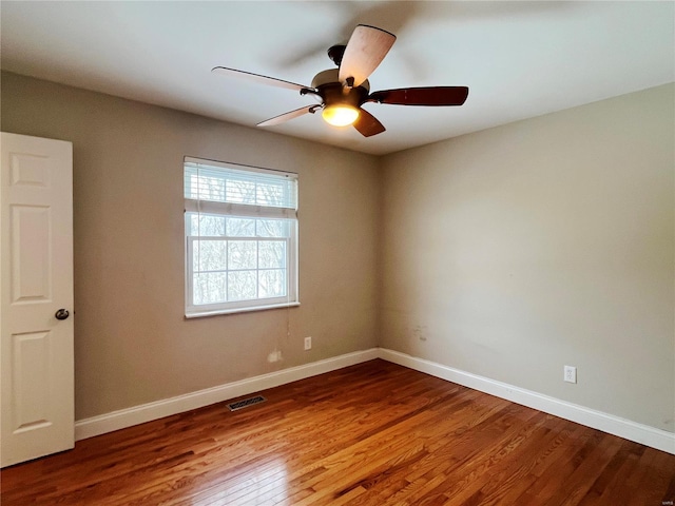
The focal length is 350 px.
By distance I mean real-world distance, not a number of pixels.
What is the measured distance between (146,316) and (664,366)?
3744 mm

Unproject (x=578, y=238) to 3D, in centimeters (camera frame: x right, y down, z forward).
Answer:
(188, -11, 277)

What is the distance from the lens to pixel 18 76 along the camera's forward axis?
2.29 m

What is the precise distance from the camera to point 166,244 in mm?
2865

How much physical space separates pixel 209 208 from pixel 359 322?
2153 millimetres

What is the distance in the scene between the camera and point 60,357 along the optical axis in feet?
7.63

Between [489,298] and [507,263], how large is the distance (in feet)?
1.24

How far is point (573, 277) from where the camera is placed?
2.80 m

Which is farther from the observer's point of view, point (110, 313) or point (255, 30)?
point (110, 313)

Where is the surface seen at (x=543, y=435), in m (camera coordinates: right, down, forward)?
(1.49, 1.32, 2.57)

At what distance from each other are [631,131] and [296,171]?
2.73 m

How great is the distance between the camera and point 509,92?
100 inches

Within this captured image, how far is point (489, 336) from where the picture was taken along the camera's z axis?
3332mm

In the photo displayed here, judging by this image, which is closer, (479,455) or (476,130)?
(479,455)

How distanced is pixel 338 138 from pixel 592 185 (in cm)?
225

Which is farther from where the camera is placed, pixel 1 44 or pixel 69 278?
pixel 69 278

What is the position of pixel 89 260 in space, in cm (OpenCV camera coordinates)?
(-178, 6, 254)

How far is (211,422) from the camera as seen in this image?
2.75 m

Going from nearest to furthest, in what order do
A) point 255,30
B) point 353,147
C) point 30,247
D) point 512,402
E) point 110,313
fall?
point 255,30
point 30,247
point 110,313
point 512,402
point 353,147

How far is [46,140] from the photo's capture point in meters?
2.27

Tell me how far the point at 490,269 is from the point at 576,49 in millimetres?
1863

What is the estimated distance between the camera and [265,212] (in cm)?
338

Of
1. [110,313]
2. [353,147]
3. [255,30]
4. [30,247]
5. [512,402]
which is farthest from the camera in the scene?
[353,147]
